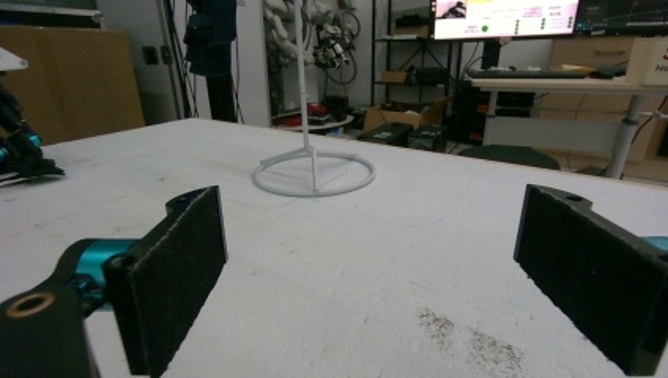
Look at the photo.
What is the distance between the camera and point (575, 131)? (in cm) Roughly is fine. 162 centimetres
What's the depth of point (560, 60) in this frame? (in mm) 2035 millimetres
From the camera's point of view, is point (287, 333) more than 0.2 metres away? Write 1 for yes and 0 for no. 0
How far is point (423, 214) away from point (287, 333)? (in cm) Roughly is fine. 16 centimetres
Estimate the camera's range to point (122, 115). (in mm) 1943 millimetres
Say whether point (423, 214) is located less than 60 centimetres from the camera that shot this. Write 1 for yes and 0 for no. 1
